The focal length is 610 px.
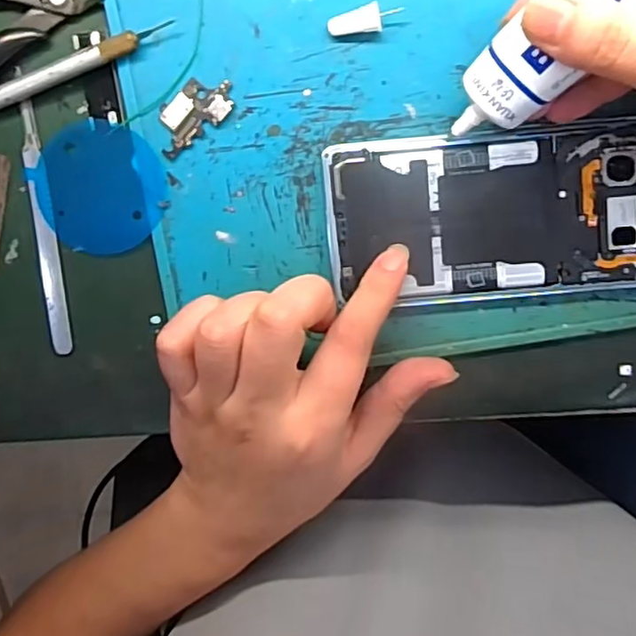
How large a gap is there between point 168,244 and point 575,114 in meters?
0.189

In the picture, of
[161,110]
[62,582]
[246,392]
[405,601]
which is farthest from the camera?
[62,582]

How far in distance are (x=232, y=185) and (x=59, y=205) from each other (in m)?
0.081

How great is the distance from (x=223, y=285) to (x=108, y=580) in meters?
0.172

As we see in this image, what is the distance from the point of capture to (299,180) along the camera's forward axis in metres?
0.274

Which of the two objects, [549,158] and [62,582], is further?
[62,582]

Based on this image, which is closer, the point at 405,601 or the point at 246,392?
the point at 246,392

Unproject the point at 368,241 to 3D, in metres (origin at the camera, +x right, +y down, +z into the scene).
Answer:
(0.023, -0.035, 0.271)

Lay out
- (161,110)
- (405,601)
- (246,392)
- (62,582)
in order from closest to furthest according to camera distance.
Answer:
1. (246,392)
2. (161,110)
3. (405,601)
4. (62,582)

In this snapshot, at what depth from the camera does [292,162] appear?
27.2 centimetres

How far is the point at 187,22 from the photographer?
0.258m

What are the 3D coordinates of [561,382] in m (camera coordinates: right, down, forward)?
(0.119, 0.030, 0.301)

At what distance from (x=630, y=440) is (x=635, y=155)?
15.22 inches

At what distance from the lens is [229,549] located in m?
0.301

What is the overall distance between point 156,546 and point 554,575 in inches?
7.76

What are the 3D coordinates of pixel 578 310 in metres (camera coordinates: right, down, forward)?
(0.121, -0.004, 0.283)

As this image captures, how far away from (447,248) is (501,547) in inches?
6.59

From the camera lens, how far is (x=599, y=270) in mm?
271

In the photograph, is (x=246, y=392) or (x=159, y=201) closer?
(x=246, y=392)

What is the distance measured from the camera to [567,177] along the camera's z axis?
0.262 m

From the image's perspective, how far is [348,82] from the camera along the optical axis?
0.262 metres

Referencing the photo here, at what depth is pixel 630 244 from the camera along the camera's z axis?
0.267 metres

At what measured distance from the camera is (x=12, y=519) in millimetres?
1193
